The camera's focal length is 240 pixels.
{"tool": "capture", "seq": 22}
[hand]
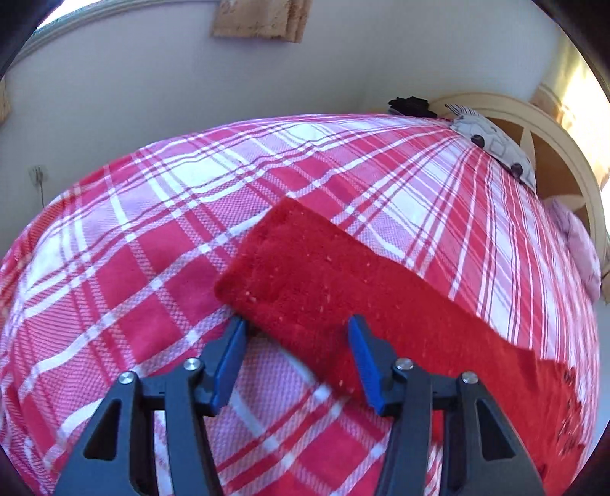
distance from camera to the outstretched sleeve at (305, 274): 5.0 inches.
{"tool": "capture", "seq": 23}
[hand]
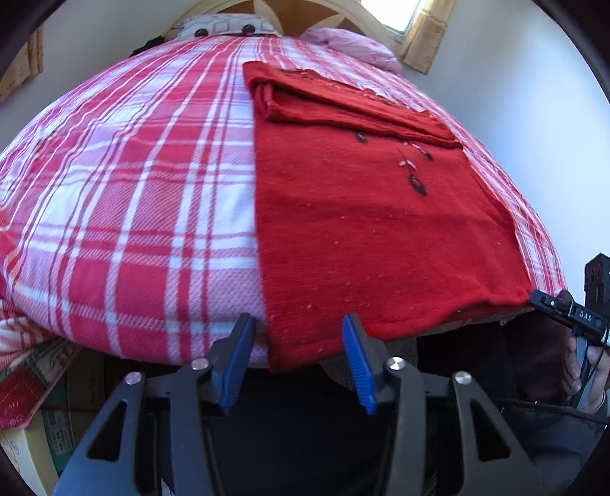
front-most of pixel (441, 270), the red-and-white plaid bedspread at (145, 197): The red-and-white plaid bedspread at (145, 197).
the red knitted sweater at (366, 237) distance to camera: 6.1 inches.
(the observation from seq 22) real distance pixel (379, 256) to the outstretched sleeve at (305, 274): 2.4 inches.
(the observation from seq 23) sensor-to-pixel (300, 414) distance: 5.7 inches.
